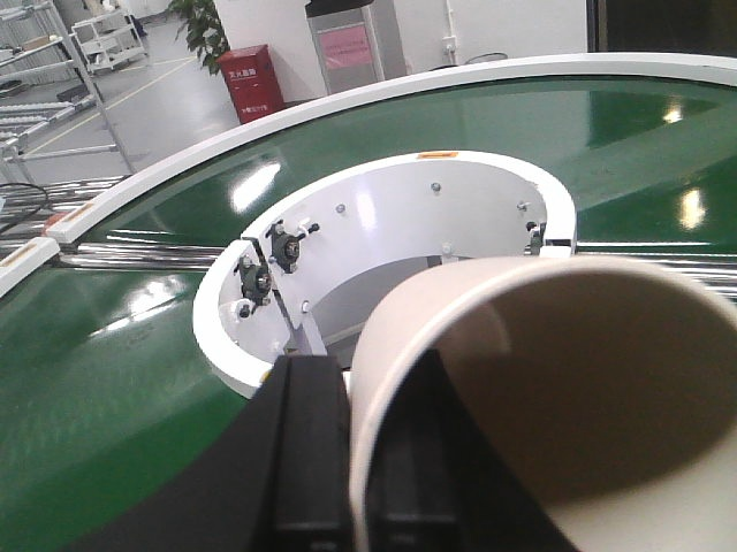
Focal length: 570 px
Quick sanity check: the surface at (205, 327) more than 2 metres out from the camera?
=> no
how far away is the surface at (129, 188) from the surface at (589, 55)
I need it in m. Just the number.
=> 1.15
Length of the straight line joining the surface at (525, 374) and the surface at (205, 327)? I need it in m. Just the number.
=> 0.68
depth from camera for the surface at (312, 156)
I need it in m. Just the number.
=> 1.35
